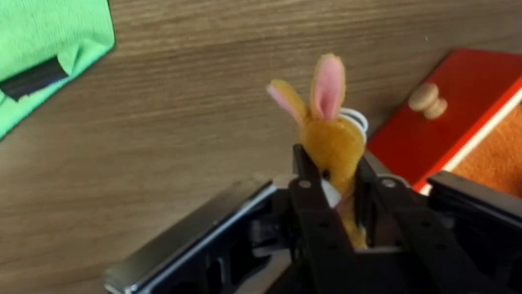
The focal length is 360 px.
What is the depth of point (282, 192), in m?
0.128
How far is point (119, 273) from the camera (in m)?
0.085
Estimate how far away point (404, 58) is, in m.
0.314
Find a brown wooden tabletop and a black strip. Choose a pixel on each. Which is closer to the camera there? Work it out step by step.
Brown wooden tabletop: pixel (177, 144), depth ≈ 31.8 cm
Black strip: pixel (33, 78), depth ≈ 27.6 cm
Compare the depths: 27.6 < 31.8
Closer to the camera: black strip
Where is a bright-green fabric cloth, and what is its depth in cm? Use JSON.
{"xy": [31, 12], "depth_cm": 26.5}
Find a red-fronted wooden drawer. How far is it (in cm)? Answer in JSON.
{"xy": [469, 100], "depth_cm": 25.1}
